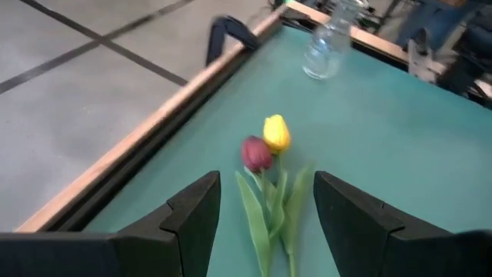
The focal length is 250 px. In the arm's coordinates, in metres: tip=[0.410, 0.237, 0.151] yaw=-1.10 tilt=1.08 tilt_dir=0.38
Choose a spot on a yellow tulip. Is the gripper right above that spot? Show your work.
Yellow tulip: at (275, 134)
Where the gripper would land: (230, 274)
Error right in the picture ~ 0.045 m
Error up in the picture ~ 0.150 m
Picture right, in the arm's axes = (cos(yaw), sin(yaw)) = (cos(-1.10), sin(-1.10)) = (0.454, -0.891)
Picture up, in the arm's axes = (-sin(yaw), cos(yaw)) = (0.891, 0.454)
Move = error right * picture right + error up * picture up = 0.045 * (0.454, -0.891) + 0.150 * (0.891, 0.454) = (0.154, 0.028) m
New position = tip + move = (0.410, 0.237) + (0.154, 0.028) = (0.564, 0.265) m
Length of the move = sqrt(0.154**2 + 0.028**2) = 0.157 m
Lined up (within 0.02 m)? 0.157 >= 0.02, so no
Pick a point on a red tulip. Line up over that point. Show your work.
Red tulip: at (255, 151)
Where the gripper would land: (230, 274)
Error right in the picture ~ 0.020 m
Error up in the picture ~ 0.121 m
Picture right, in the arm's axes = (cos(yaw), sin(yaw)) = (cos(-1.10), sin(-1.10)) = (0.454, -0.891)
Picture up, in the arm's axes = (-sin(yaw), cos(yaw)) = (0.891, 0.454)
Move = error right * picture right + error up * picture up = 0.020 * (0.454, -0.891) + 0.121 * (0.891, 0.454) = (0.117, 0.037) m
New position = tip + move = (0.410, 0.237) + (0.117, 0.037) = (0.527, 0.274) m
Length of the move = sqrt(0.117**2 + 0.037**2) = 0.123 m
Lined up to begin with (within 0.02 m)? 0.123 >= 0.02, so no
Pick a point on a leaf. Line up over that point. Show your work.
Leaf: at (303, 184)
Where the gripper would land: (230, 274)
Error right in the picture ~ 0.080 m
Error up in the picture ~ 0.095 m
Picture right, in the arm's axes = (cos(yaw), sin(yaw)) = (cos(-1.10), sin(-1.10)) = (0.454, -0.891)
Picture up, in the arm's axes = (-sin(yaw), cos(yaw)) = (0.891, 0.454)
Move = error right * picture right + error up * picture up = 0.080 * (0.454, -0.891) + 0.095 * (0.891, 0.454) = (0.121, -0.028) m
New position = tip + move = (0.410, 0.237) + (0.121, -0.028) = (0.531, 0.209) m
Length of the move = sqrt(0.121**2 + (-0.028)**2) = 0.124 m
Lined up to begin with (within 0.02 m)? 0.124 >= 0.02, so no
